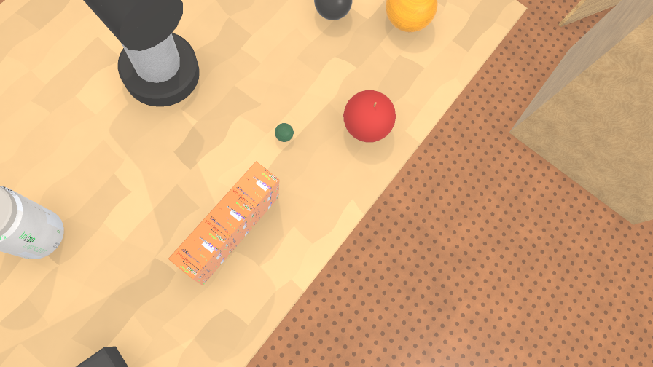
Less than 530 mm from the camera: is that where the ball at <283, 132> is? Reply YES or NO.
NO
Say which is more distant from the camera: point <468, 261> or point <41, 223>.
Point <468, 261> is further.
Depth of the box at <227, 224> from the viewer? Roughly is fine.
Close to 609 mm.
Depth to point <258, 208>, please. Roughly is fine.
Approximately 644 mm.
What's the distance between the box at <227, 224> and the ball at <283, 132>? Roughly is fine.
Around 180 mm, point to point.
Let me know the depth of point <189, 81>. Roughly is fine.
The depth is 724 mm.
